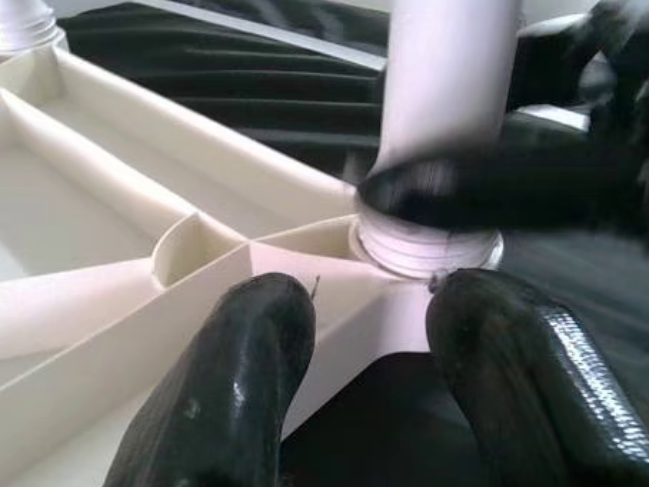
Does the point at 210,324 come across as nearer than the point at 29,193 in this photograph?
Yes

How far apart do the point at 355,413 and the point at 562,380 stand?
0.143 metres

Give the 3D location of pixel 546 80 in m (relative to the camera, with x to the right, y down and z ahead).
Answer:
(0.078, -0.057, 0.204)

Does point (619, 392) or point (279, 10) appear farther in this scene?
point (279, 10)

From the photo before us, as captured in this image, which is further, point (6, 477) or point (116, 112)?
point (116, 112)

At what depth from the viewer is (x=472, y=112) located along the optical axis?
0.511 ft

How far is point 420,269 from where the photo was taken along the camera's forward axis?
182 millimetres

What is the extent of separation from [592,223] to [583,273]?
0.111 metres

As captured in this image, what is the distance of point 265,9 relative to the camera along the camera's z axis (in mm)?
559

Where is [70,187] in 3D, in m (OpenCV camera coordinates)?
(-0.118, -0.026, 0.271)

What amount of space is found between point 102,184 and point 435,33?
16.8cm

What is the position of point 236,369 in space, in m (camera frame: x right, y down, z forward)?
(-0.010, 0.015, 0.066)

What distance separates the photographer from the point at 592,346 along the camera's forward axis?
6.5 cm

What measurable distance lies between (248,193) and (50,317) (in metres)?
0.102

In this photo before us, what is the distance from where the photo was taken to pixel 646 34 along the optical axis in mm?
164

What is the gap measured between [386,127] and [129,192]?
12.4 cm

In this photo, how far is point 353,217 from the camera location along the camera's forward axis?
0.664ft

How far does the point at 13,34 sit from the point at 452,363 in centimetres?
34.1

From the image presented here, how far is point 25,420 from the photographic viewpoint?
16.3 cm

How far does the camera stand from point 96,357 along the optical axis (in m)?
0.176

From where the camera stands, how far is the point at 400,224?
0.572 feet

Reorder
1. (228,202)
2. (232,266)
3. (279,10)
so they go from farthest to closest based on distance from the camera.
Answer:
(279,10), (228,202), (232,266)

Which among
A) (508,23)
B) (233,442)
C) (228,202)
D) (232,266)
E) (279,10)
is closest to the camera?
(233,442)
